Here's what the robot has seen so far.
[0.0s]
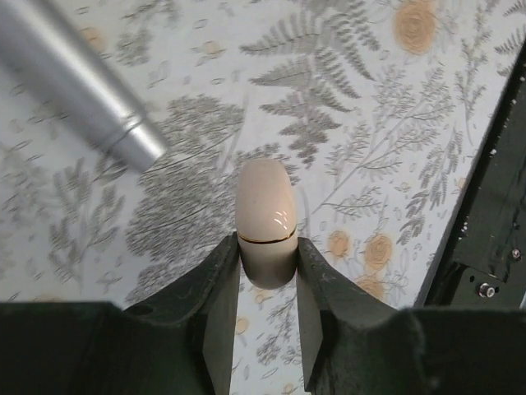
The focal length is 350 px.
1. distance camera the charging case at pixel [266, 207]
That's 12.3 centimetres.
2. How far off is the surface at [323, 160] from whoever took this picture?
Looks like 25.0 centimetres.
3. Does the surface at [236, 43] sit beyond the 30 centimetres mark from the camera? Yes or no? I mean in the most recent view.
no
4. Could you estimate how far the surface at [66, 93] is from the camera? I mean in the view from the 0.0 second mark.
Around 16.6 centimetres.
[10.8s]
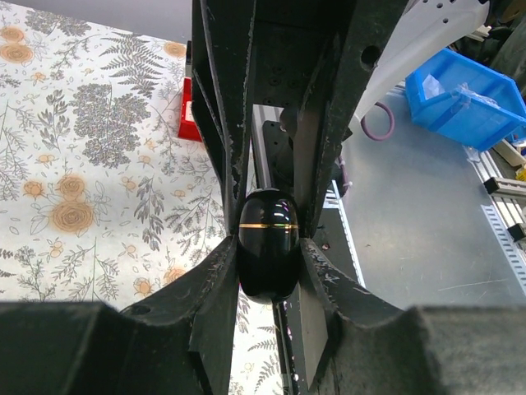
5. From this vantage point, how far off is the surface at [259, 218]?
12.4 centimetres or so.
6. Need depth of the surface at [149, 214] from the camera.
Depth: 44.6 centimetres.
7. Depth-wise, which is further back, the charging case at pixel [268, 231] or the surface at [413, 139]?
The surface at [413, 139], by depth.
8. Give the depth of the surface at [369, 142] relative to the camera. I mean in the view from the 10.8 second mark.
Around 67.7 centimetres.
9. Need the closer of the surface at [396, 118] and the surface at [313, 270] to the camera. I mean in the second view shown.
Pretty sure it's the surface at [313, 270].
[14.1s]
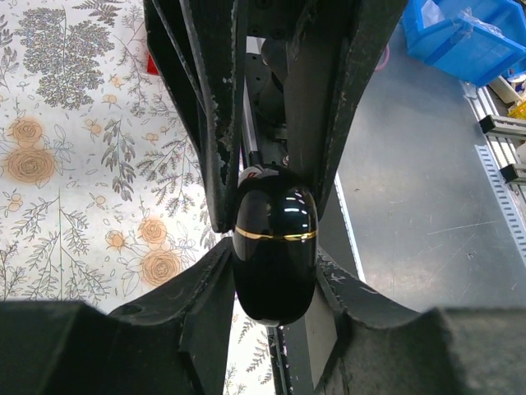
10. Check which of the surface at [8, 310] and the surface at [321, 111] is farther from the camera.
Looks like the surface at [321, 111].
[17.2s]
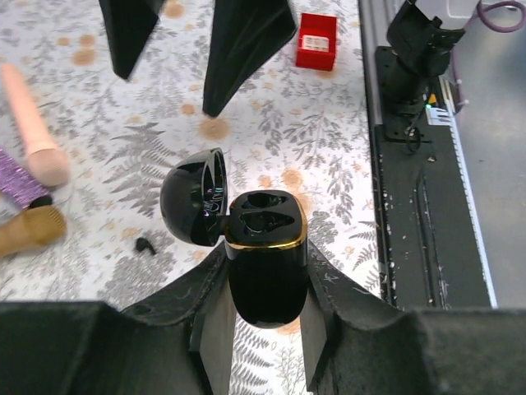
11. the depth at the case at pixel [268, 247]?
9.0 centimetres from the camera.
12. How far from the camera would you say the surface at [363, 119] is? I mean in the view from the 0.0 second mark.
Estimated at 25.8 centimetres.
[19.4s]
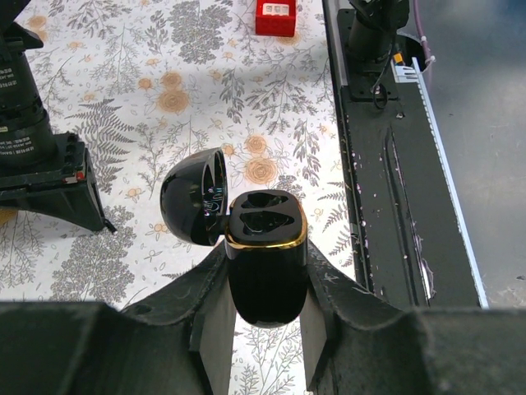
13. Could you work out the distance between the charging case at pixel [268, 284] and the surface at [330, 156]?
Approximately 39.9 centimetres.
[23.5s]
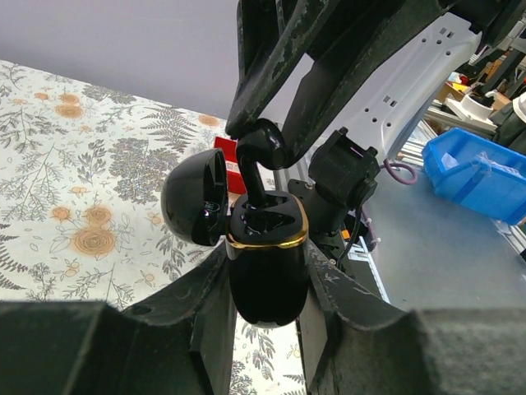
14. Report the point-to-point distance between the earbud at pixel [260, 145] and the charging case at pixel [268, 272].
It's about 3.9 centimetres.
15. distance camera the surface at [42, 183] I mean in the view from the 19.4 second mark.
34.2 centimetres or so.
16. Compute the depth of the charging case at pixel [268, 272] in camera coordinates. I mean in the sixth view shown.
About 9.9 centimetres from the camera.
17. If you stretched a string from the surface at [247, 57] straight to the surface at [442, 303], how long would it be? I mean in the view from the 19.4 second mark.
I'd say 43.9 centimetres.
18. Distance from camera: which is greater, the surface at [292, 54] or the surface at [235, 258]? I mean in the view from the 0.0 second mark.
It would be the surface at [292, 54].
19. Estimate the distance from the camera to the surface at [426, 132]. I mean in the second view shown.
Its depth is about 76.8 centimetres.
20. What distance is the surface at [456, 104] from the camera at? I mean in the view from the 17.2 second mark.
About 56.6 centimetres from the camera.
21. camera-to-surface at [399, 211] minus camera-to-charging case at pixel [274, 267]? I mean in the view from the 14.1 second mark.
The surface at [399, 211] is 43.1 centimetres farther back.
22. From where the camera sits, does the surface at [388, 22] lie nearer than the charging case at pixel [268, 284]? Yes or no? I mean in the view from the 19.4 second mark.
no
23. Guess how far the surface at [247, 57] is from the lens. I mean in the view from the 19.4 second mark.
Around 55.6 centimetres.
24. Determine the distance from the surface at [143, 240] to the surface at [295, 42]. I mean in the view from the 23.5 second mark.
~36.1 centimetres
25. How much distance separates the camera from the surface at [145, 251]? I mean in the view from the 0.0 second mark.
Close to 21.4 centimetres.
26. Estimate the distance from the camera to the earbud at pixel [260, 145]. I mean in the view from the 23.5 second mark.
I'd estimate 11.1 centimetres.
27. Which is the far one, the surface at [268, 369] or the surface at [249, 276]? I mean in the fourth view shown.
That's the surface at [268, 369].
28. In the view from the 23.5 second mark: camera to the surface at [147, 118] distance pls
That's 62.9 centimetres.
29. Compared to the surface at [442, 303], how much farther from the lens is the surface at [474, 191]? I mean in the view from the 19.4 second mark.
By about 6.6 centimetres.
